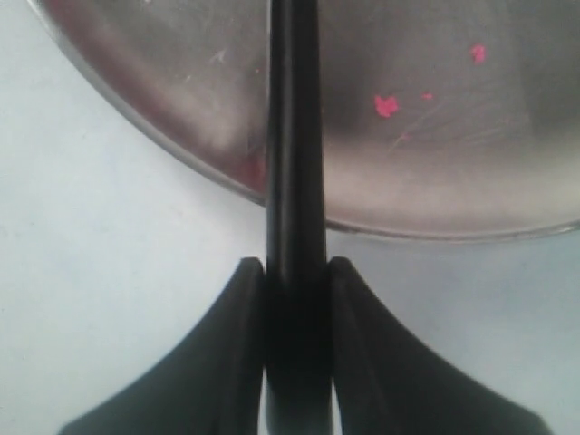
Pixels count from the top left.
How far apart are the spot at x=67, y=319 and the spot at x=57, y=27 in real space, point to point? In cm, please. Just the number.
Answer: 10.5
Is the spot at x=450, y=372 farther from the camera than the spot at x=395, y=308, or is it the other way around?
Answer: spot at x=395, y=308
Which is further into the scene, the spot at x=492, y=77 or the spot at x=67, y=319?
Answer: spot at x=67, y=319
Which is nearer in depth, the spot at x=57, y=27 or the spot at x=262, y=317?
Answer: spot at x=262, y=317
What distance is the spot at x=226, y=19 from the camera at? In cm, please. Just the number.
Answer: 14.2
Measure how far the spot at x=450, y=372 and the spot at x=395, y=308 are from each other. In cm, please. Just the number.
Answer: 9.3
